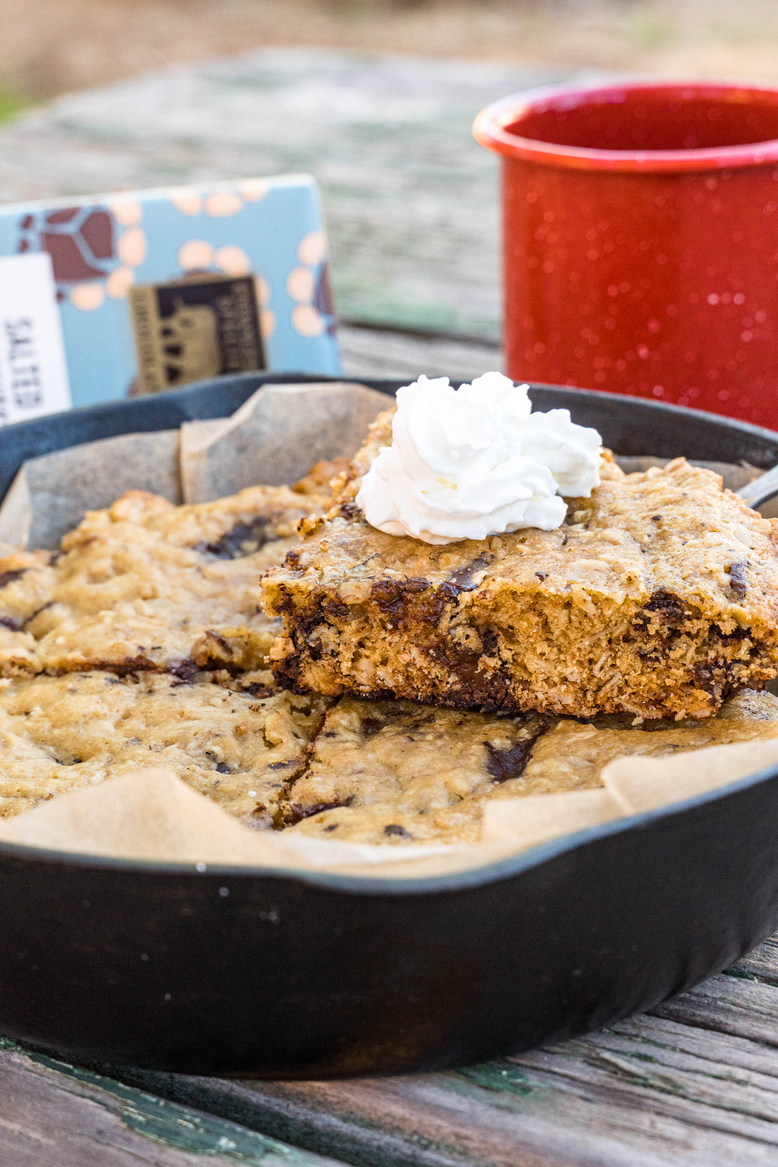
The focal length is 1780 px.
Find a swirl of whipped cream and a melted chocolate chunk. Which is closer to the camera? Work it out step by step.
Swirl of whipped cream: at (477, 463), depth ≈ 36.9 cm
Melted chocolate chunk: at (238, 540), depth ≈ 43.5 cm
Comparison: 36.9 < 43.5
Closer: swirl of whipped cream
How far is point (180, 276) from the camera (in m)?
0.503
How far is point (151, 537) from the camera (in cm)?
43.3
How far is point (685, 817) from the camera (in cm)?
28.9
